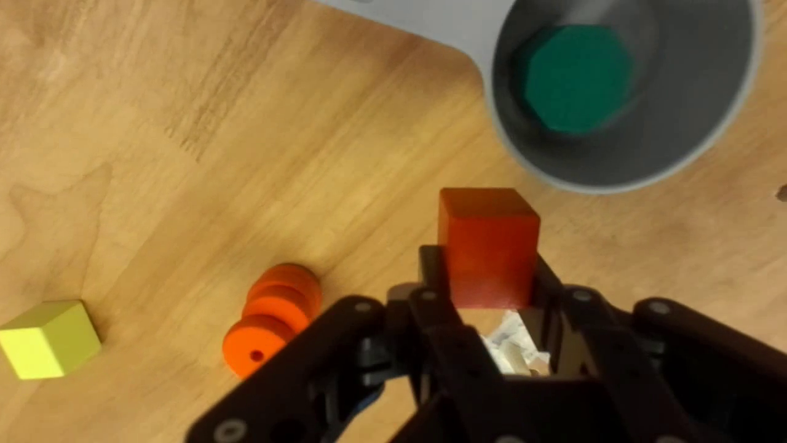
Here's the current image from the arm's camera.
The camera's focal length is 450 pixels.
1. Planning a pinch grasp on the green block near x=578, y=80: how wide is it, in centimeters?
approximately 3.9 cm
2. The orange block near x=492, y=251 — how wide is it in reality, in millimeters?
approximately 29 mm
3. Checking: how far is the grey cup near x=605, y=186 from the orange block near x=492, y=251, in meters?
approximately 0.058 m
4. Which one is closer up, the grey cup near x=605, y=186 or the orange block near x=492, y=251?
the orange block
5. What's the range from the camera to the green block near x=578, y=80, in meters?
approximately 0.169 m
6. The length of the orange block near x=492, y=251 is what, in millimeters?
approximately 43 mm
